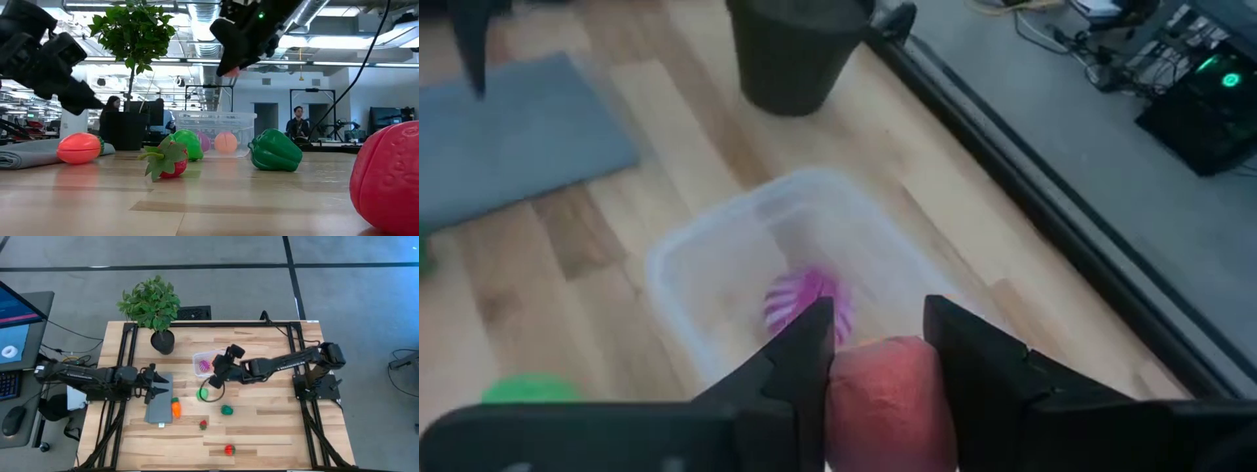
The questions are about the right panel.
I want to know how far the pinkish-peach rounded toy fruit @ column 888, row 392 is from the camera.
about 3.3 in

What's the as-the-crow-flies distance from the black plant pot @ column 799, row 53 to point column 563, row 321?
about 9.5 in

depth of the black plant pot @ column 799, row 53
about 12.7 in

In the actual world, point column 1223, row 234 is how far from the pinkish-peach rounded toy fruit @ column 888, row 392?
about 107.3 in

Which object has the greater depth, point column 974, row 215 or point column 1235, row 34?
point column 1235, row 34

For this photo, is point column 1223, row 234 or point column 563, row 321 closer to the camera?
point column 563, row 321

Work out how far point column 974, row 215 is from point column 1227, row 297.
about 84.5 in

